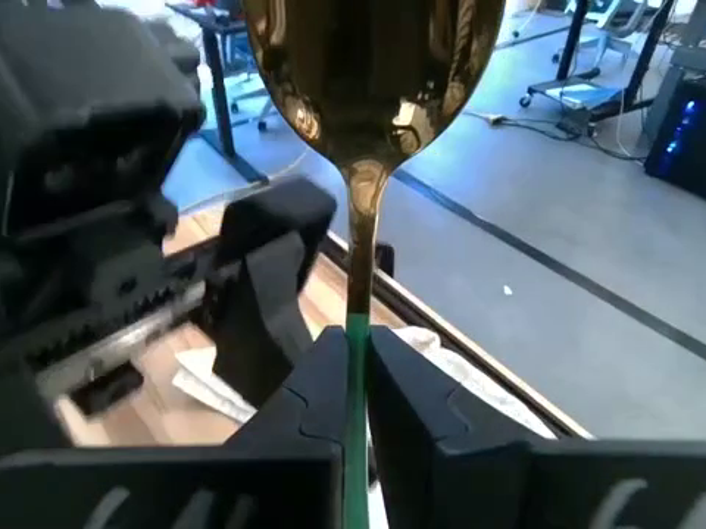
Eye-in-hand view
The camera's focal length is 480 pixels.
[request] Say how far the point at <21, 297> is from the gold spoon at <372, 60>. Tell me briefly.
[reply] Around 11cm, point to point.
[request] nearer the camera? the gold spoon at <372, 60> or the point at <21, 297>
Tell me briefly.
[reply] The gold spoon at <372, 60>, by the look of it.
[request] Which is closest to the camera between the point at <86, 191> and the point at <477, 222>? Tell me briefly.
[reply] The point at <86, 191>, I think.
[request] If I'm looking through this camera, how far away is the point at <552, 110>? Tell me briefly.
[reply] Maybe 331cm.
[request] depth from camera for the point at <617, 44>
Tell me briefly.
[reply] Maybe 365cm.
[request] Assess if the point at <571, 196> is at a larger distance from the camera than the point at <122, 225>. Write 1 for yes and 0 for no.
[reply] 1
